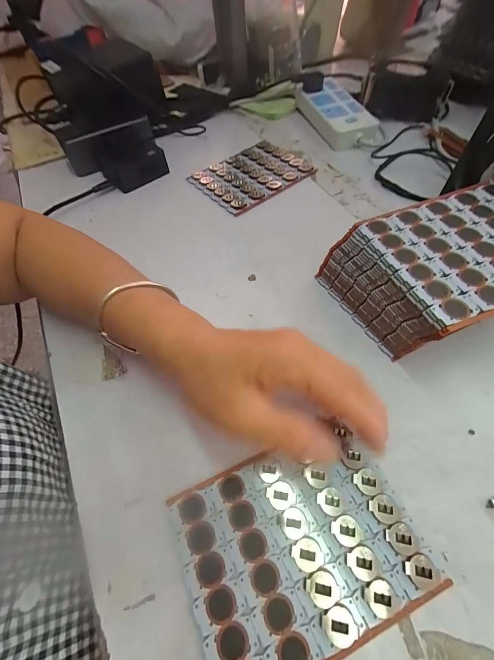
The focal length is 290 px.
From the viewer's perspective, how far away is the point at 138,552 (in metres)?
0.196

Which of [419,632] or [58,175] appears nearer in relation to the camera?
[419,632]

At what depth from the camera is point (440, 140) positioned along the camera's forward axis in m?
0.418

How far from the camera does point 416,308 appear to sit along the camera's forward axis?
0.697 feet

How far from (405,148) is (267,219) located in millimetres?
238

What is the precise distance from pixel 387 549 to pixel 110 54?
0.762m

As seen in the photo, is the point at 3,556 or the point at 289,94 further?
the point at 289,94

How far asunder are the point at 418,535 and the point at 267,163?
0.450 meters

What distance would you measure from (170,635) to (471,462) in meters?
0.231

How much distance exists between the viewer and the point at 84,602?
0.640 feet

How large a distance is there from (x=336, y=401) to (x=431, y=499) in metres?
0.122

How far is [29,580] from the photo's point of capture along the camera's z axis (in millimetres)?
171

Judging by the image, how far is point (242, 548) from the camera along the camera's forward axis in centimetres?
19.2

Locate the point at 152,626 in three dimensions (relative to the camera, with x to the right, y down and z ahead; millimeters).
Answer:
(-57, 179, 176)

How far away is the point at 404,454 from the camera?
0.218m

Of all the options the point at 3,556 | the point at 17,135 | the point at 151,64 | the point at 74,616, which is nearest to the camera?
the point at 3,556

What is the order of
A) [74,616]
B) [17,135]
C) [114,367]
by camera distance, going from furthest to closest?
[17,135] → [114,367] → [74,616]

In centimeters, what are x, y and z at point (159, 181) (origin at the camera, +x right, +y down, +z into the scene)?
(-12.6, -21.4, 41.9)

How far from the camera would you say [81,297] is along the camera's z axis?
249 millimetres

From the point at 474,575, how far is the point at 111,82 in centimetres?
62.3

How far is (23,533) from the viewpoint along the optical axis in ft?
0.572

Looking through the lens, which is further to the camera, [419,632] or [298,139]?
[298,139]

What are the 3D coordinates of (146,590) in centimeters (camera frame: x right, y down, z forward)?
(-6.3, 16.5, 18.4)
